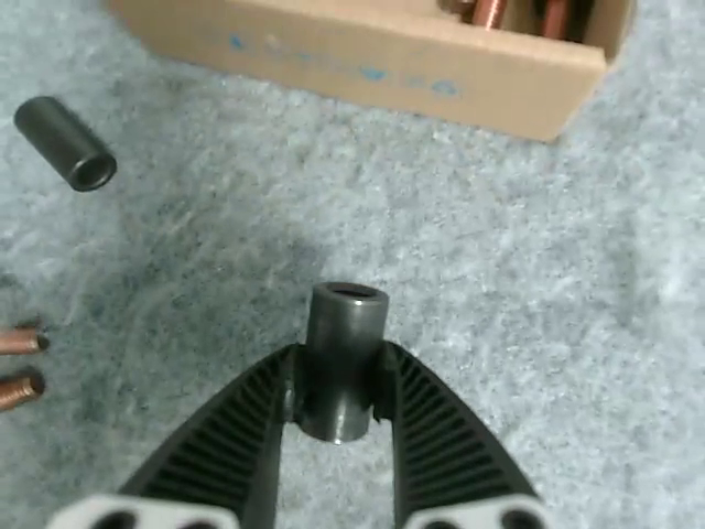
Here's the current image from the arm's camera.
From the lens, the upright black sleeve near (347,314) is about 11.5 cm away.
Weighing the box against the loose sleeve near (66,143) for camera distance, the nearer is the box.
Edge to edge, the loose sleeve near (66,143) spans 1.8 cm.
